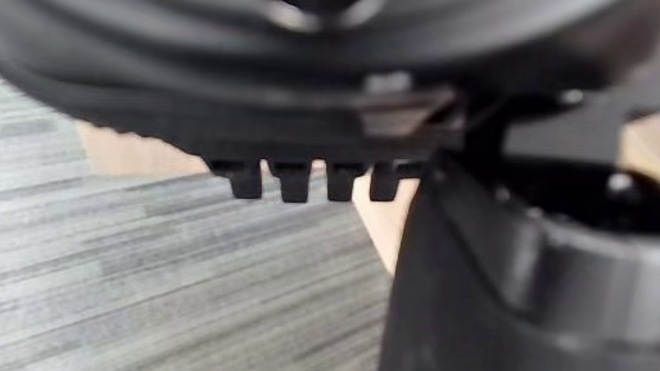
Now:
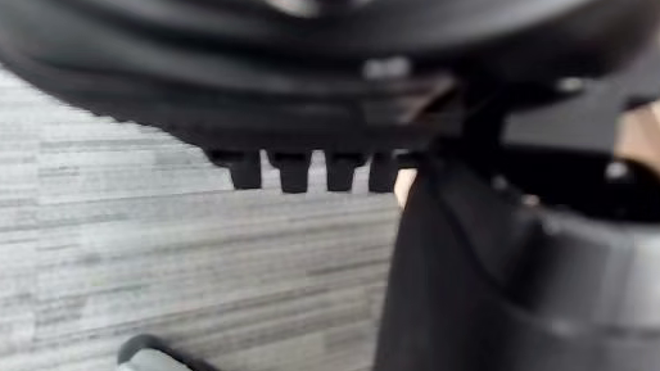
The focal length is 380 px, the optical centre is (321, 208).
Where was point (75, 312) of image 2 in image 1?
out of view
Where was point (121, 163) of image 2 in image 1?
[64, 284]
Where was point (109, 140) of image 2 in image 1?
[50, 260]
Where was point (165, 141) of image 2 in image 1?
[111, 246]
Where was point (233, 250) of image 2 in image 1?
[204, 353]
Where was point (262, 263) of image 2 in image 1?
[239, 360]
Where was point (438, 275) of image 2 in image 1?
on the gripper
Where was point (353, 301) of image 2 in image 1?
out of view
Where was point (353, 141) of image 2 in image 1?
on the gripper
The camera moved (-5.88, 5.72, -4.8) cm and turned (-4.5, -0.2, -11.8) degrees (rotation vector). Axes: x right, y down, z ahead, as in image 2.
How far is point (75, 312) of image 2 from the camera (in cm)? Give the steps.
Same point in image 1: out of view, so can't triangulate
Estimated depth ≈ 51.3 cm
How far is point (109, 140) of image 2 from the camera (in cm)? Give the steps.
Same point in image 1: (50, 260)
Lens distortion: small
With the camera's turn undone = (50, 260) rotated by (4.5, 0.2, 11.8) degrees = (51, 174)
Parallax in x = 51 − 109 = -58 px
Pixels from centre = 51 − 321 = -270 px
Depth = (focal length × move right − pixels from centre × move ahead) ÷ parallax = (380 × (-5.88) − (-270) × (-4.8)) ÷ (-58) = (-2234.4 − 1296) ÷ (-58) = -3530.4 ÷ (-58) = 60.9 cm
